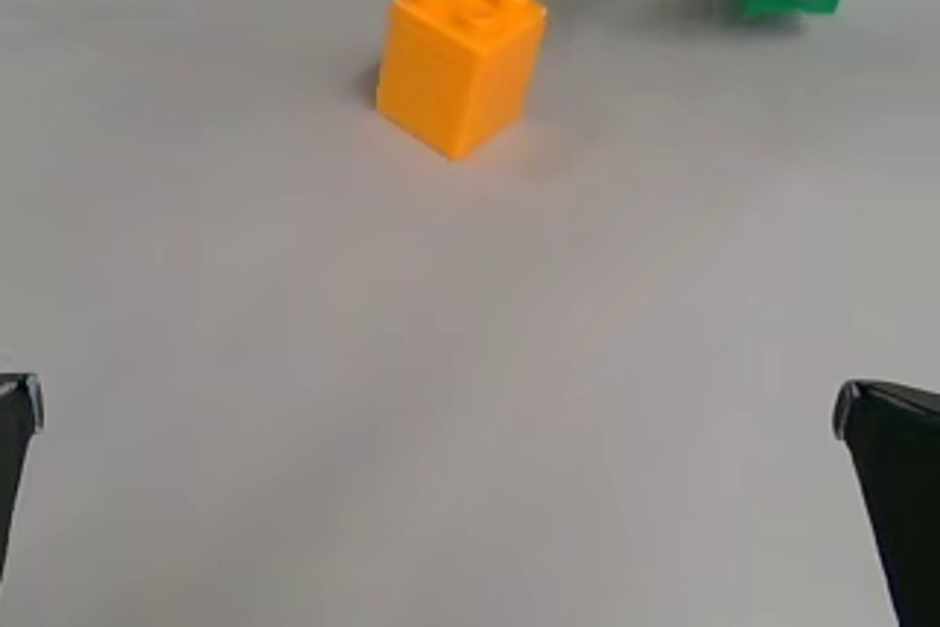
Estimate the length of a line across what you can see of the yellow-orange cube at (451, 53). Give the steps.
Actual size: about 4.0 cm
Edges: (389, 36), (529, 75)
Size in the image = sqrt((529 - 389)^2 + (75 - 36)^2) = 145 px
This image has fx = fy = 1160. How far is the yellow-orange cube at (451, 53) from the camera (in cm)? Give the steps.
Depth = focal length * actual size / size in the image = 1160 * 4.0 / 145 = 32.0 cm
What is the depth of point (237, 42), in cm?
34.5
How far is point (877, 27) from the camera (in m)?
0.381
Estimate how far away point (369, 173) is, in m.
0.313
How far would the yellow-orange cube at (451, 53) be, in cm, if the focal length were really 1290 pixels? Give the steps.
Depth = focal length * actual size / size in the image = 1290 * 4.0 / 145 = 35.6 cm
